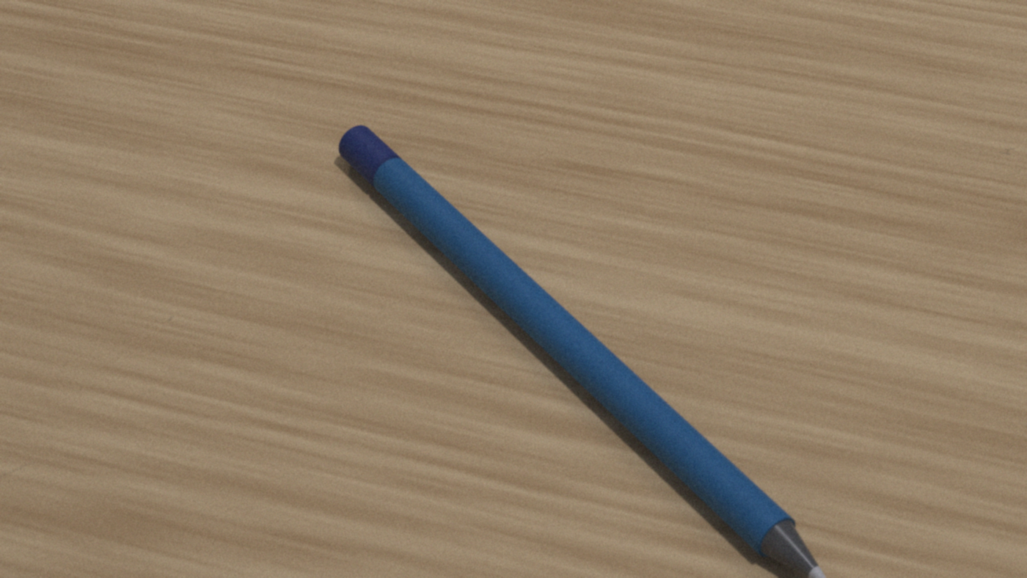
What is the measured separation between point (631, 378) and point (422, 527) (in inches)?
1.73

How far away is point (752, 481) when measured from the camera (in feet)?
1.025

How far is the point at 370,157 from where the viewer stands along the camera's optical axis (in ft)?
1.230

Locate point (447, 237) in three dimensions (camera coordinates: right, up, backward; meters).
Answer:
(-0.012, 0.010, -0.358)

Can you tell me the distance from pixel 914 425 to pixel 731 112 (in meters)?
0.091

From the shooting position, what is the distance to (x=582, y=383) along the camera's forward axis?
0.334m

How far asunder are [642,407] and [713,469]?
0.058 ft

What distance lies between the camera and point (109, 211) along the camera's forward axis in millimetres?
376

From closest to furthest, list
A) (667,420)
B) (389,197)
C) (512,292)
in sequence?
(667,420)
(512,292)
(389,197)

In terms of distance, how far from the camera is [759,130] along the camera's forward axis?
389mm

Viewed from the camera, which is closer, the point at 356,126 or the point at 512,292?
the point at 512,292

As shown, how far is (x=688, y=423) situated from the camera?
322mm

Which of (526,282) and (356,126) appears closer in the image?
(526,282)

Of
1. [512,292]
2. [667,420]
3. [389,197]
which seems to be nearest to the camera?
[667,420]

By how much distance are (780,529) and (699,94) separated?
12.2 cm

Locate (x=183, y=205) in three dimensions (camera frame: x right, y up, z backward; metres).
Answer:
(-0.064, 0.016, -0.377)

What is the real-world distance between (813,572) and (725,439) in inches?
1.37

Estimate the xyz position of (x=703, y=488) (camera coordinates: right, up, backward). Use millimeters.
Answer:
(31, -32, -313)

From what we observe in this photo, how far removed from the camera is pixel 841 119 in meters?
0.391

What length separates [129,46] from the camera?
0.416 m

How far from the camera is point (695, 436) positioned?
31.8cm

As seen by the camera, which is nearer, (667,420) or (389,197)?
(667,420)
